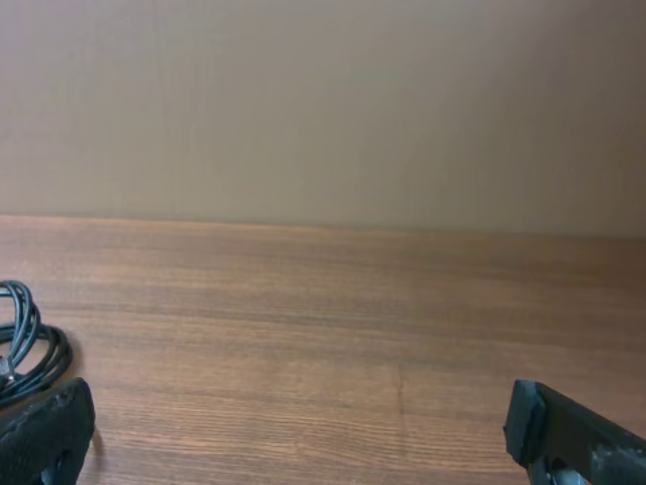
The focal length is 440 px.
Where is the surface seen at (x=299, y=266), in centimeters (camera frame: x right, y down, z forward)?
(-2.9, 2.9, 53.0)

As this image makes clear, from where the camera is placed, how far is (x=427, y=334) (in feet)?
1.38

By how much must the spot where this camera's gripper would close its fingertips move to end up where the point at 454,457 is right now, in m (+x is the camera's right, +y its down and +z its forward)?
(0.092, 0.111, 0.203)

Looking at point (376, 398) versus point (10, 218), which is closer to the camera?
point (376, 398)

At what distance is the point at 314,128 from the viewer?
58.2cm

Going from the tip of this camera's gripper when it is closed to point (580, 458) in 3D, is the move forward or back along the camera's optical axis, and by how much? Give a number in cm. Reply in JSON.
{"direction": "back", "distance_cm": 1.9}

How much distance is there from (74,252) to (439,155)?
49.2 centimetres

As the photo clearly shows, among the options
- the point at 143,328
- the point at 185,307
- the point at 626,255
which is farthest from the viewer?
the point at 626,255

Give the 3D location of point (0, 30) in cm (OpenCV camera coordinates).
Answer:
(-40.7, -26.7, 53.1)

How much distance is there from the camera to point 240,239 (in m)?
0.59

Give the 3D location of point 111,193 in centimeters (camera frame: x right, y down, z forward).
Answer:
(-31.1, -7.2, 62.8)

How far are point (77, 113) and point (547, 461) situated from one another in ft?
2.15

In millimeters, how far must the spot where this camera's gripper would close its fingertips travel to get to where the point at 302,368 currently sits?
284

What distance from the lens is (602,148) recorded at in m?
0.59

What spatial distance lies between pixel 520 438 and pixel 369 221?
554mm

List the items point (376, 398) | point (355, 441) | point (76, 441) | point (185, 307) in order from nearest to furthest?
point (76, 441) → point (355, 441) → point (376, 398) → point (185, 307)

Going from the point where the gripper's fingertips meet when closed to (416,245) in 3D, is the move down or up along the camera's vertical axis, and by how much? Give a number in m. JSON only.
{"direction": "up", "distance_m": 0.030}

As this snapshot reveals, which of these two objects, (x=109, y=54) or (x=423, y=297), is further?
(x=109, y=54)

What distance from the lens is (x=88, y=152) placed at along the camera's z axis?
60.1 centimetres

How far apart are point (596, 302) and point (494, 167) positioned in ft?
0.71

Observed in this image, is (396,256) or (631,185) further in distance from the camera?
(631,185)

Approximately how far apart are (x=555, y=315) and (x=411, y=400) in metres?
0.21

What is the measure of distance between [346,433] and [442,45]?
455mm

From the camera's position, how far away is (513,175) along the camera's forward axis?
1.994ft

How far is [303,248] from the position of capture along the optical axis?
1.877ft

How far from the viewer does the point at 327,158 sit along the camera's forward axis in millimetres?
600

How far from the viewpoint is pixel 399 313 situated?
45.0 centimetres
